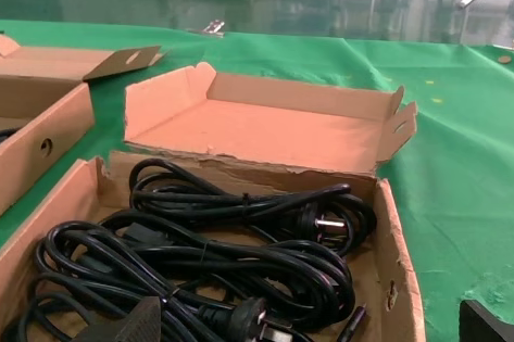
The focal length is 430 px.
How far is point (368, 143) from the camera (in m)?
0.445
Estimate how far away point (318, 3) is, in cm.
326.4
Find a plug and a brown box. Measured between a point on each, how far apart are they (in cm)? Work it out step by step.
Plug: pixel (242, 326), depth ≈ 23.3 cm
Brown box: pixel (27, 89), depth ≈ 47.2 cm
Offset in the image plane ≈ 31.3 cm
Depth offset = 47.2 − 23.3 = 23.9 cm
Distance = √(offset in the image plane² + depth offset²) = √(31.3² + 23.9²) = 39.4 cm
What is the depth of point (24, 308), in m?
0.269
